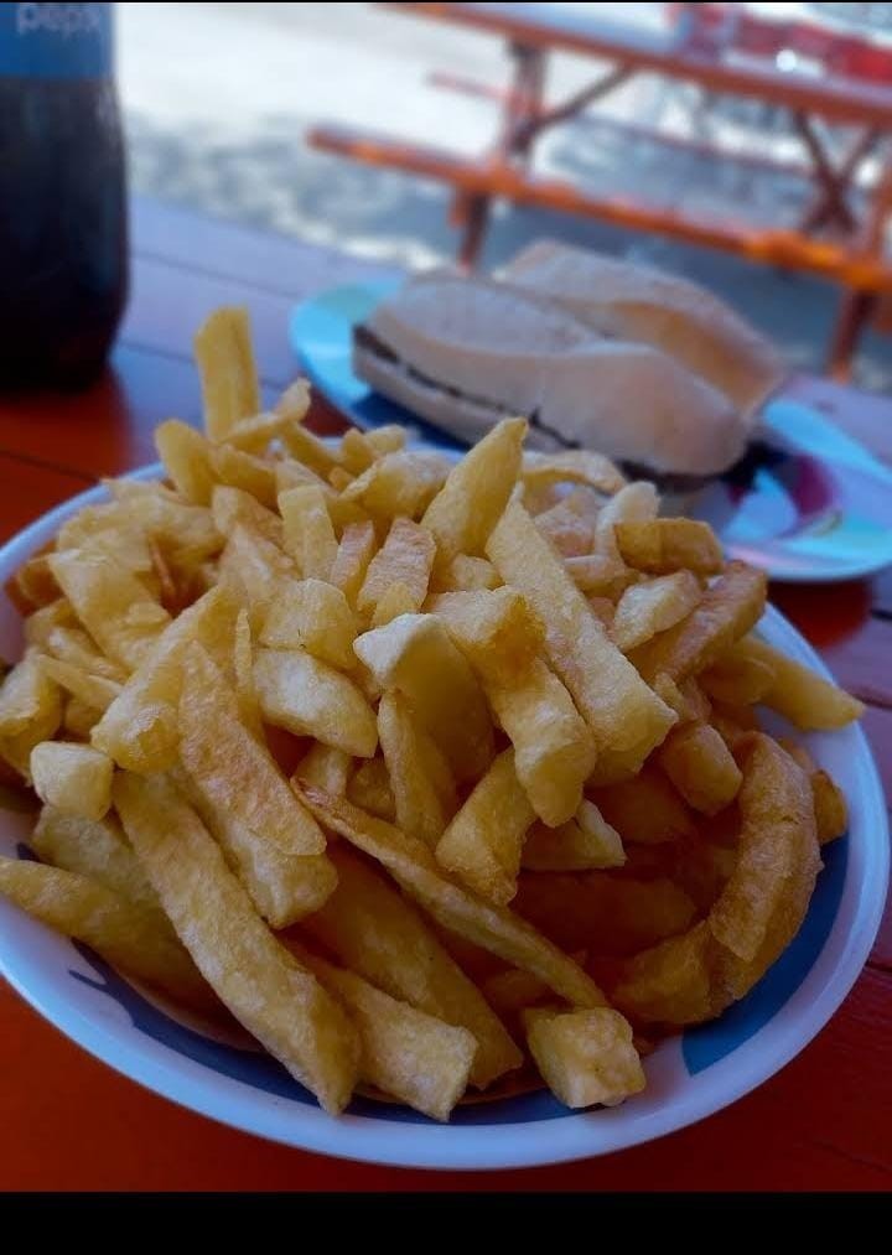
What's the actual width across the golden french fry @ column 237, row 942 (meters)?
0.019
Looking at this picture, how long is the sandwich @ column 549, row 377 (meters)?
0.146
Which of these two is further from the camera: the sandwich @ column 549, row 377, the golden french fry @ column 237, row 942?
sandwich
